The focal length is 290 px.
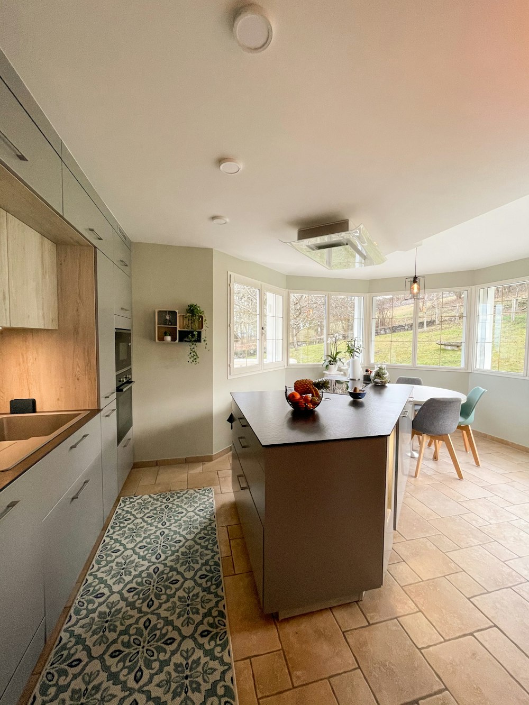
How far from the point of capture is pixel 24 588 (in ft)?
3.77

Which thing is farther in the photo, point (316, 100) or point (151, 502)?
point (151, 502)

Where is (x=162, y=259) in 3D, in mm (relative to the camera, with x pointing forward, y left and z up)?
(3189, 1112, 1011)

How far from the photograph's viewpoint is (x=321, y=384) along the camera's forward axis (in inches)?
86.1

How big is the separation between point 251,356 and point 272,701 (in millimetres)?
3191

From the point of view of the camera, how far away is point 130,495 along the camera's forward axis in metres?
2.70

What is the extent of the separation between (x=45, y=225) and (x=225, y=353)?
2.20 meters

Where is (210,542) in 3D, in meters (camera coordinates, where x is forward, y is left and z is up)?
(2.07, 0.38, -1.35)

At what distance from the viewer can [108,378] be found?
2.23 m

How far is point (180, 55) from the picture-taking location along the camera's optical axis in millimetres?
1043

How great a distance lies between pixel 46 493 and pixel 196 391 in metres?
2.05

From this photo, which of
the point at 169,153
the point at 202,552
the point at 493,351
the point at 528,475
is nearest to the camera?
the point at 169,153

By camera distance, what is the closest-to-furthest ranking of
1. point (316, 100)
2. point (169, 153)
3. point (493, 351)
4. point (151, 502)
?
point (316, 100)
point (169, 153)
point (151, 502)
point (493, 351)

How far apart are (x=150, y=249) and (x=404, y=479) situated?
3318 millimetres

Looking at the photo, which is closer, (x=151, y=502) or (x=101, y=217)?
(x=101, y=217)

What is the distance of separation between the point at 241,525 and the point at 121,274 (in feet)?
7.71

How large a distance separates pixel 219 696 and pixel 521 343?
481cm

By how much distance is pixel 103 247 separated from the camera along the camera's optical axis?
215cm

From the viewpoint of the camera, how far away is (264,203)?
86.6 inches

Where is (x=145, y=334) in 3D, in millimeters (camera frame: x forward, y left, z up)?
(3178, 1297, 196)

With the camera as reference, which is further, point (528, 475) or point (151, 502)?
point (528, 475)

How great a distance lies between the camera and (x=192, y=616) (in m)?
1.51

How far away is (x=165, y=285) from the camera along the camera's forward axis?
3207 millimetres
